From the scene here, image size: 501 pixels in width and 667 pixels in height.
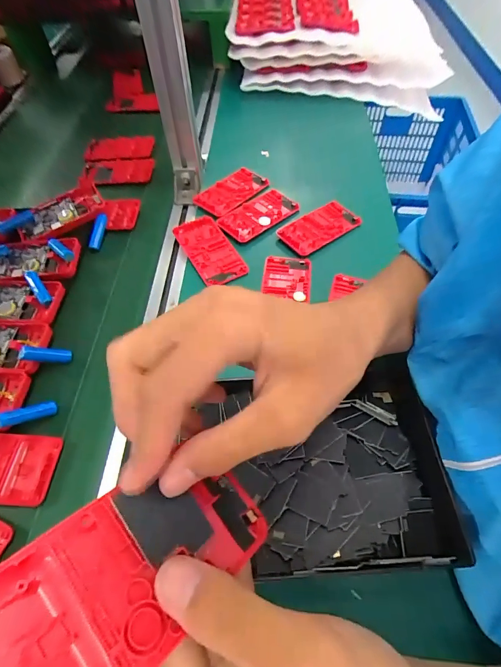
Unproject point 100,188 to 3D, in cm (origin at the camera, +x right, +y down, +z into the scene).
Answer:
(-24.3, -23.4, 56.9)

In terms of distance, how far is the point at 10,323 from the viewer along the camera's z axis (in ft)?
1.35

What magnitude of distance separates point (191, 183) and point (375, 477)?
48.0 centimetres

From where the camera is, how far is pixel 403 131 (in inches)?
59.63

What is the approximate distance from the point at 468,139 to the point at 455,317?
156.5 centimetres

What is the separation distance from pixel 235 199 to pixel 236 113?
0.37m

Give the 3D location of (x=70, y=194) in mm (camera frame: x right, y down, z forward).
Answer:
(-260, -202, 512)

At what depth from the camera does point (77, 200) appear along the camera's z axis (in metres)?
0.51

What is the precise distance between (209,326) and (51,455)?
28.6 cm

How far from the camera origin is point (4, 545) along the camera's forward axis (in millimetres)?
305

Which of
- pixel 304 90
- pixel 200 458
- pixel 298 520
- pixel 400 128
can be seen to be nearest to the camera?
pixel 200 458

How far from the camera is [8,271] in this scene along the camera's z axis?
46.2 centimetres

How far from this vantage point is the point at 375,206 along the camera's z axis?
1.26 metres

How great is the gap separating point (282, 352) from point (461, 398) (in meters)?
0.18

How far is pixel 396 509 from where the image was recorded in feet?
0.97

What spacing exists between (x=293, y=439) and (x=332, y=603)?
0.23 m

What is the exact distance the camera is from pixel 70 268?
45.7 centimetres

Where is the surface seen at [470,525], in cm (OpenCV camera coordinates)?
(16.6, 14.5, 26.6)

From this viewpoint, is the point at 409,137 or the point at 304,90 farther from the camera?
the point at 409,137

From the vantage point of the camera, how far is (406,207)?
1.11m

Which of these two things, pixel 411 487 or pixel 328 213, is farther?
pixel 328 213

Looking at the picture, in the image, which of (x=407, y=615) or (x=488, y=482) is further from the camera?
(x=407, y=615)

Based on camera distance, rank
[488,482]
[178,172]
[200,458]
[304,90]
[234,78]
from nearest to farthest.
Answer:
[200,458] → [488,482] → [178,172] → [304,90] → [234,78]
